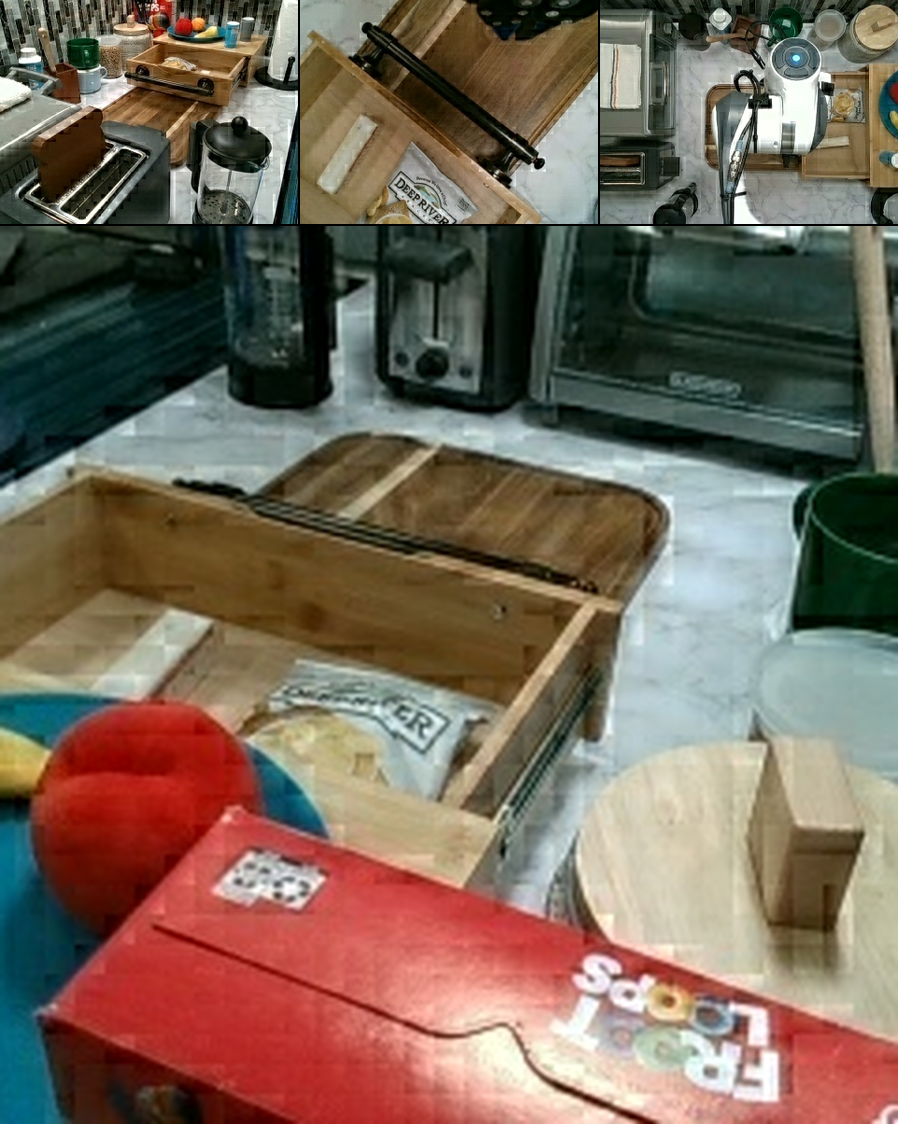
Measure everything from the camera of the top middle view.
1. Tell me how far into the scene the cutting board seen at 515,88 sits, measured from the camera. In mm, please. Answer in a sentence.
The camera is separated from the cutting board seen at 515,88 by 438 mm.
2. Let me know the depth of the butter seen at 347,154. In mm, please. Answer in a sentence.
From where the picture was taken, the butter seen at 347,154 is about 412 mm away.
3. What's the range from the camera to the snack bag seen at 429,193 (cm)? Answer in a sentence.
The distance from the camera to the snack bag seen at 429,193 is 39.3 cm.
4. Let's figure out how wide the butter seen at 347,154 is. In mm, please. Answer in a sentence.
A grasp on the butter seen at 347,154 requires a jaw opening of about 31 mm.
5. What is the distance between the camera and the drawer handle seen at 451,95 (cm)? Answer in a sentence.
In this image, the depth of the drawer handle seen at 451,95 is roughly 37.4 cm.
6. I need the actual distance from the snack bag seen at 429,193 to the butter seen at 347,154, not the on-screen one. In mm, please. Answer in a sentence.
The distance of the snack bag seen at 429,193 from the butter seen at 347,154 is about 130 mm.
